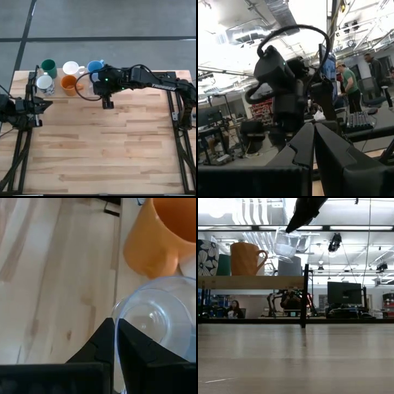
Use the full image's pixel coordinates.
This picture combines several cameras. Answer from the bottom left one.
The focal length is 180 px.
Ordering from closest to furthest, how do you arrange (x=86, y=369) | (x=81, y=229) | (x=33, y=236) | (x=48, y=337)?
(x=86, y=369), (x=48, y=337), (x=33, y=236), (x=81, y=229)

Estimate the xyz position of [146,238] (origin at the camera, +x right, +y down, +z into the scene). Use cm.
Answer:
(5.4, -6.5, 19.5)

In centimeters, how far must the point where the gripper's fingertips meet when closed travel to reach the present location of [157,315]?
5.1

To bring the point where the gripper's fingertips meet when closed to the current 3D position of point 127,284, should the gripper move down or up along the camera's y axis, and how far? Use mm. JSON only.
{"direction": "up", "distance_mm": 34}

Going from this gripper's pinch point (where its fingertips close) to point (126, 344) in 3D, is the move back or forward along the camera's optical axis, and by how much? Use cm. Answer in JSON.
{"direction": "back", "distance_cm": 2.7}

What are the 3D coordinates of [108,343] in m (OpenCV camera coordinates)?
(0.004, 0.019, 0.073)

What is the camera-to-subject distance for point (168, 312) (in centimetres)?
14.5

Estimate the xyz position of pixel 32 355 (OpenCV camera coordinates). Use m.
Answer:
(-0.119, 0.107, 0.324)

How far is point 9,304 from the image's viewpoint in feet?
1.117

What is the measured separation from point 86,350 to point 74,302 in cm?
31.0

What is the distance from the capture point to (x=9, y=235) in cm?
38.2

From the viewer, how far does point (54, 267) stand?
0.385m

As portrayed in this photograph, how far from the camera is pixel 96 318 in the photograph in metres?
0.374

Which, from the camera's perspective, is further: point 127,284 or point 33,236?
point 33,236

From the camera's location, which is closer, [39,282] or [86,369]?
[86,369]

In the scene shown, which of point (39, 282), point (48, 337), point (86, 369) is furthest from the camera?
point (39, 282)

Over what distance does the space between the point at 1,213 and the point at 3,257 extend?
0.367 feet

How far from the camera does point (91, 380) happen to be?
0.036 metres

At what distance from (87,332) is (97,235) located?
23.8 cm

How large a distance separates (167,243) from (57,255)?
27.5 cm

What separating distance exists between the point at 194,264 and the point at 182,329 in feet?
0.450

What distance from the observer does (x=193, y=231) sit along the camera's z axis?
0.687ft

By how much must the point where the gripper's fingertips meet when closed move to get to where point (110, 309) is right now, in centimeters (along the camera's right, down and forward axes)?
(1.4, 1.1, 27.9)

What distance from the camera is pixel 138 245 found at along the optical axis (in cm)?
21.3

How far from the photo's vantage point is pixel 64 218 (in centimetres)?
42.9

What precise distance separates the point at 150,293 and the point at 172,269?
5.3cm

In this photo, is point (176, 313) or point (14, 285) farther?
point (14, 285)
